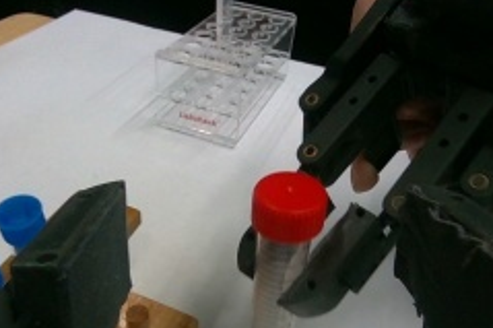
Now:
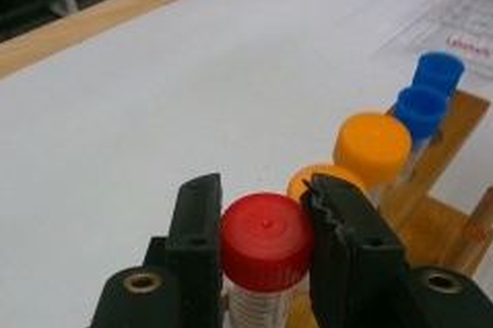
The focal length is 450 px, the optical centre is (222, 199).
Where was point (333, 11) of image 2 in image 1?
[81, 89]
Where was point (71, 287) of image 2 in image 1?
out of view
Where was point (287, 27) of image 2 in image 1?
[30, 112]
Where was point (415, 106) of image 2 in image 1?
out of view
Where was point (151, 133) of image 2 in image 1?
out of view
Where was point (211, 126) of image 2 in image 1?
out of view
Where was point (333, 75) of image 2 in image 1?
[69, 162]
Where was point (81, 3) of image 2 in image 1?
out of view
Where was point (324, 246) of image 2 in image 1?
on the gripper
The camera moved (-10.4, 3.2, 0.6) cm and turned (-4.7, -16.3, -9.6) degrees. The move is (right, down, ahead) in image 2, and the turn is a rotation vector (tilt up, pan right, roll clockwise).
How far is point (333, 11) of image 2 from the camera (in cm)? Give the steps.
Same point in image 1: (81, 89)
Lens distortion: small
Without the rotation = (81, 89) rotated by (4.7, 16.3, 9.6) degrees = (234, 43)
Parallax in x = 234 − 333 = -99 px
Pixels from centre = 234 − 222 = 12 px
Depth = (focal length × move right − pixels from centre × move ahead) / parallax = (450 × (-10.4) − 12 × 0.6) / (-99) = (-4680 − 7.2) / (-99) = -4687.2 / (-99) = 47.3 cm
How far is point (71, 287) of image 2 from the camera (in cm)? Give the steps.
Same point in image 1: out of view, so can't triangulate
Depth by eye ≈ 24.1 cm
